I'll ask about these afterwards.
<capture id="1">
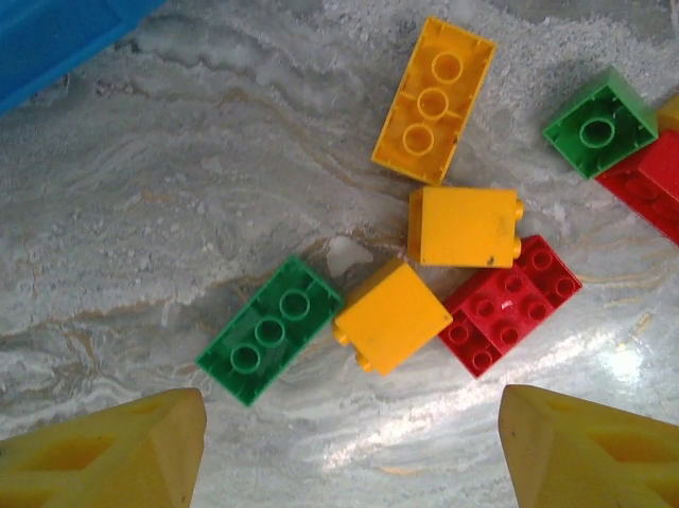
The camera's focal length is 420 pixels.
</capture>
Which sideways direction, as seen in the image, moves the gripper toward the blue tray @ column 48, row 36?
Left
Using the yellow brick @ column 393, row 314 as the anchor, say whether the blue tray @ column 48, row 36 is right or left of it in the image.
Left
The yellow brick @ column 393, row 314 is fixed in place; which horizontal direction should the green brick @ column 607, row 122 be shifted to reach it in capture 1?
Left
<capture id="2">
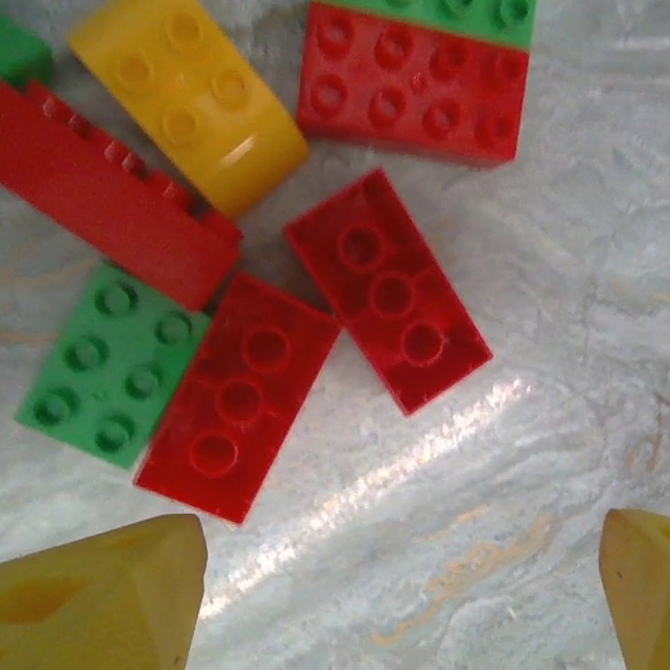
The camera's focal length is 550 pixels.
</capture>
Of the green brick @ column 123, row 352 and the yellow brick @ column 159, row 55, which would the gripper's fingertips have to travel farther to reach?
The yellow brick
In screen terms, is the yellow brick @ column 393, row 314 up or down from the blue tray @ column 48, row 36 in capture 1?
Down
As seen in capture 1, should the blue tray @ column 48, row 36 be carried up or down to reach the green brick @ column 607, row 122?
Down
